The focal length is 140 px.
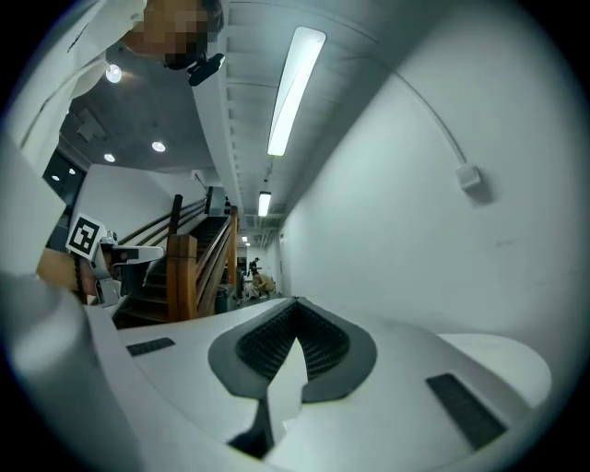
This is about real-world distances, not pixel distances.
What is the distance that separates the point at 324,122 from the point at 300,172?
1081 millimetres

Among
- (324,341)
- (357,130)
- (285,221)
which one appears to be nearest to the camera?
(324,341)

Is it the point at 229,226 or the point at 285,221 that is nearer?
the point at 229,226

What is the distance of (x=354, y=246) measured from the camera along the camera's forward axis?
1.033 metres

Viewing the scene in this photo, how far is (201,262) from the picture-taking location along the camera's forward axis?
115.1 centimetres

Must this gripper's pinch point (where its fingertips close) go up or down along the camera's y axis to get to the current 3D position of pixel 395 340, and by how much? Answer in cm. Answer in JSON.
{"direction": "down", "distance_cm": 40.3}

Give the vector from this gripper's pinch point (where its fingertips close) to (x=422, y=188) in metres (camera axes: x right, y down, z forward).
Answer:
(0.599, -0.251, 0.411)

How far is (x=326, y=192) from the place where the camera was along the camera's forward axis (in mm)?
1485

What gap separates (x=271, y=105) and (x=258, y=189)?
186.2cm

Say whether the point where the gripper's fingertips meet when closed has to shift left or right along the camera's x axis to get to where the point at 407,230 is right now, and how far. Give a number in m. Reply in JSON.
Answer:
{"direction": "right", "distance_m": 0.568}

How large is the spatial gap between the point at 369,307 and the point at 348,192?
902mm

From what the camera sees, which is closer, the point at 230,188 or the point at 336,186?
the point at 336,186

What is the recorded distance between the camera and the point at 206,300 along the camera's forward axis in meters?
1.257

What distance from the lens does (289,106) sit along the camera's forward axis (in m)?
0.878

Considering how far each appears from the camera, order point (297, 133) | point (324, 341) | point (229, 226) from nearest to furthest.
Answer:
point (324, 341)
point (297, 133)
point (229, 226)

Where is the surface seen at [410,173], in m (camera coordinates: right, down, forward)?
(0.578, -0.290, 0.573)

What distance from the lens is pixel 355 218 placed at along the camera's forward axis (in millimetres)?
1028

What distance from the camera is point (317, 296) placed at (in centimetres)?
161.7

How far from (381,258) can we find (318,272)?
966mm

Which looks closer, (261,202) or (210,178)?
(261,202)

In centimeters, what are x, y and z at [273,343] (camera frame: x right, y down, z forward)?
(-1.6, 7.4, 7.5)

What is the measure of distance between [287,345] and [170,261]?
1089 millimetres

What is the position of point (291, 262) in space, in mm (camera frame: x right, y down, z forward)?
(-139, 672, 2831)

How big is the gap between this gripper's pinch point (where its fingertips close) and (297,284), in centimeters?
252.7

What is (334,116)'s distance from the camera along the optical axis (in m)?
1.270

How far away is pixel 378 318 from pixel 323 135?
1.947 meters

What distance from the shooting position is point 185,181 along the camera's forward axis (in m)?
3.074
